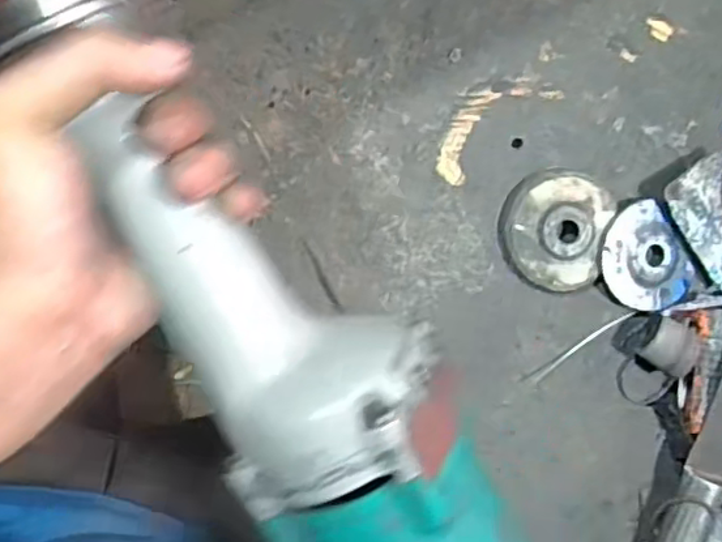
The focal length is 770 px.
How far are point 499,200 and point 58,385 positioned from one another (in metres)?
0.327

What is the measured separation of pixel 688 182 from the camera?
50.4cm

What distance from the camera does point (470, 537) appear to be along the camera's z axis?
0.307 m

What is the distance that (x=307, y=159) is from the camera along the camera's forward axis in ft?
1.679

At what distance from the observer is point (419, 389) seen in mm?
287

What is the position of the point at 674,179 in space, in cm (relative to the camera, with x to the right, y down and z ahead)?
(21.3, -6.2, 50.6)

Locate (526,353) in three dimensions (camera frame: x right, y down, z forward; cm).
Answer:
(11.6, 5.7, 52.8)

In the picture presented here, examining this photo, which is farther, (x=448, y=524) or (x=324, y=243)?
(x=324, y=243)

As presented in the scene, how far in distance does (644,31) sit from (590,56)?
40mm

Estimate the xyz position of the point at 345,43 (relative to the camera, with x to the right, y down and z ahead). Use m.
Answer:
(-0.010, -0.149, 0.505)

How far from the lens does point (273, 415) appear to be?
283 mm

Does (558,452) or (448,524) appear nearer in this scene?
(448,524)

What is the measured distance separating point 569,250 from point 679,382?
0.123 m

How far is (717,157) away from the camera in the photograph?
1.669 ft

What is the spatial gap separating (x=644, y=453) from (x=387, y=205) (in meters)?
0.257

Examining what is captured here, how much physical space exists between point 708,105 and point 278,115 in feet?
0.968

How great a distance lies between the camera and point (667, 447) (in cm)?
53.2

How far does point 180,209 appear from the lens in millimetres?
286

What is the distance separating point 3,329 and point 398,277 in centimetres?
30.2

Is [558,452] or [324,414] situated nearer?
[324,414]

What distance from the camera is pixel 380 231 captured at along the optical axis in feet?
1.697
